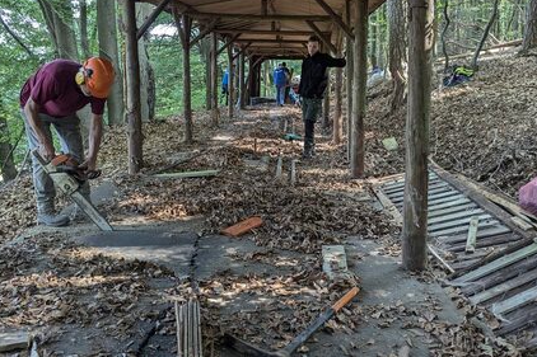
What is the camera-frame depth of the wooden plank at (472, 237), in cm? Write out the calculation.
Edges: (475, 217), (469, 253)
Physical size parallel to the image plane ≈ 36.3 cm
Size in the image = √((475 - 469)² + (253 - 217)²) = 36 px
Focal length ≈ 490 px
Depth = focal length × physical size / size in the image = 490 × 36.3 / 36 = 494.1 cm
